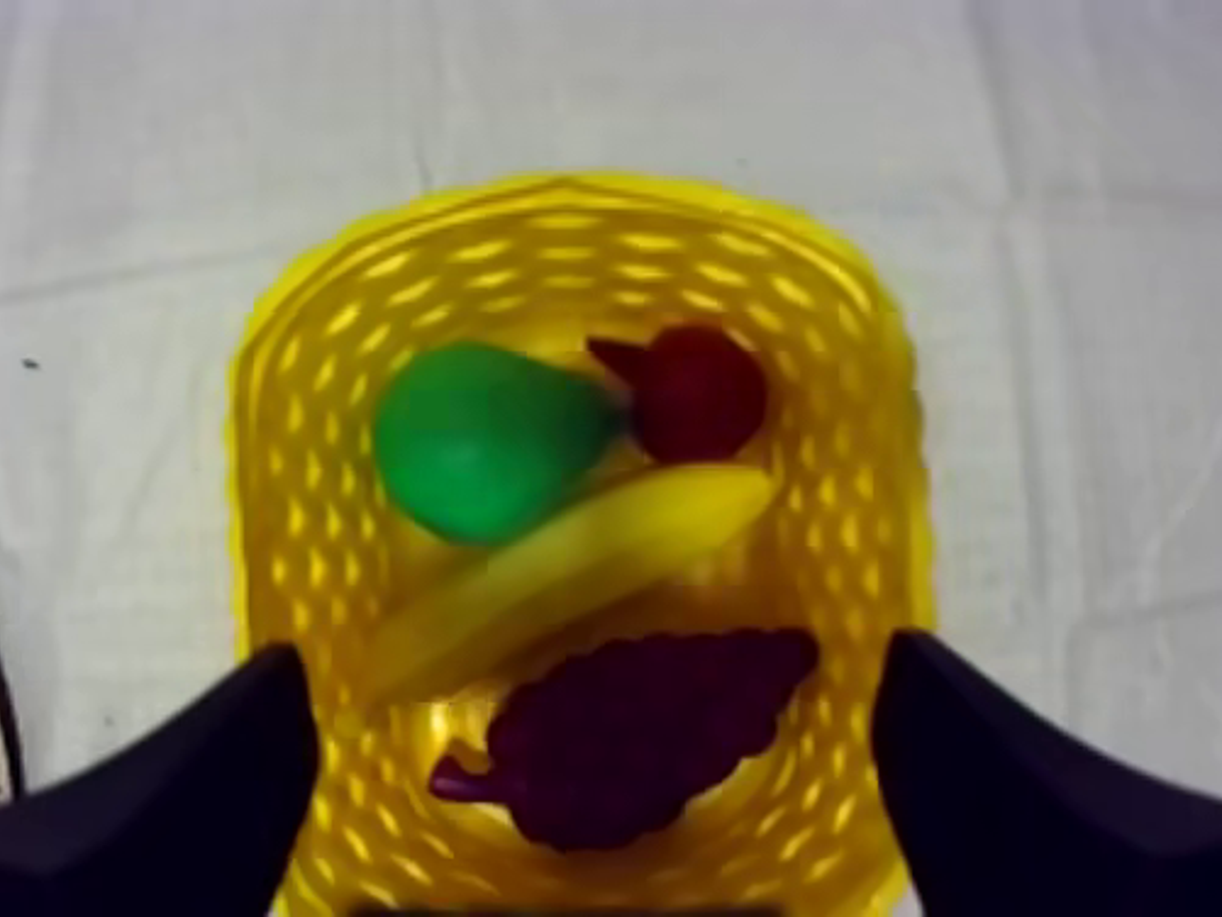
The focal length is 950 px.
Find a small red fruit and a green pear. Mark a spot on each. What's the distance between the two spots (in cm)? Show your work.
Small red fruit: at (693, 391), depth ≈ 30.1 cm
Green pear: at (489, 440), depth ≈ 27.9 cm
Gap in the image plane ≈ 6.4 cm
Depth gap = 30.1 - 27.9 = 2.2 cm
Straight-line distance = √(gap in the image plane² + depth gap²) = √(6.4² + 2.2²) = 6.8 cm
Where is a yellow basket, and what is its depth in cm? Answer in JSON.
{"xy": [567, 206], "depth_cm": 25.0}
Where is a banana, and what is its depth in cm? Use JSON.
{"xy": [567, 574], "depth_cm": 29.8}
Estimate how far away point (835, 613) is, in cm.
29.4
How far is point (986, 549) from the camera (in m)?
0.339
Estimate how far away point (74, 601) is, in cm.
32.8
